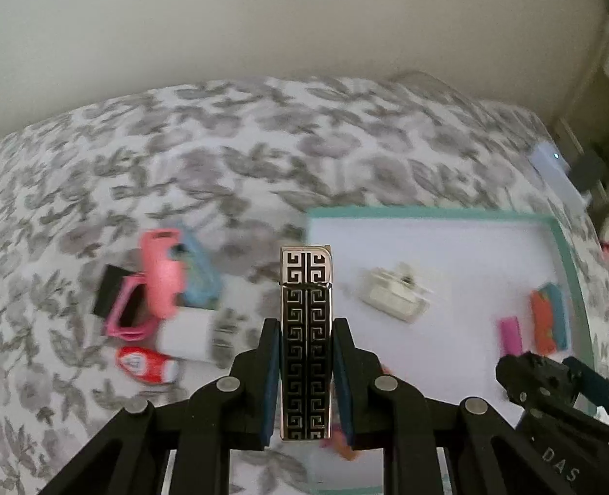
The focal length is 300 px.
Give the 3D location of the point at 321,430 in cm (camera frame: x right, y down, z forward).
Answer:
(0.7, 7.4, 10.5)

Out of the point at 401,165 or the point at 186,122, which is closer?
the point at 401,165

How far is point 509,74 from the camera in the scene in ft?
1.248

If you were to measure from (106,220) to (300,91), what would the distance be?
312 millimetres

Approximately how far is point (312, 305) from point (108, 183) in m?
0.351

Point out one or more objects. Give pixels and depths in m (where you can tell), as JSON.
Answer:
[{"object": "slim black-and-silver patterned lighter", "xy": [305, 354], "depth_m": 0.110}, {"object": "teal-edged white tray", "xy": [567, 257]}, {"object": "flowered bedspread", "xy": [205, 169], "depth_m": 0.324}]

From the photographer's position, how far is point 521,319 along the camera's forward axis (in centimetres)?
23.5

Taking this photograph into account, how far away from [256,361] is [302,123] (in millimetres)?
330

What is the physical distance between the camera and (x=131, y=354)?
21.1 cm

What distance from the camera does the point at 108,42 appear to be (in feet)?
1.147

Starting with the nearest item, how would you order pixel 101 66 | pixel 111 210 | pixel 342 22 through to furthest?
pixel 111 210
pixel 342 22
pixel 101 66

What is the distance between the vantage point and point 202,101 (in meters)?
0.392

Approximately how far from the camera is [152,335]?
0.782ft

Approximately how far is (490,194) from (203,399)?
0.359m

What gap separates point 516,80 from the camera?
0.385 meters

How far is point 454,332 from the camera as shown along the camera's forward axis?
0.768 feet

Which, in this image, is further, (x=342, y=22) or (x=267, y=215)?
(x=342, y=22)

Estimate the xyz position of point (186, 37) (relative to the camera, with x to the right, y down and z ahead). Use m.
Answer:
(-0.191, -0.342, 0.371)
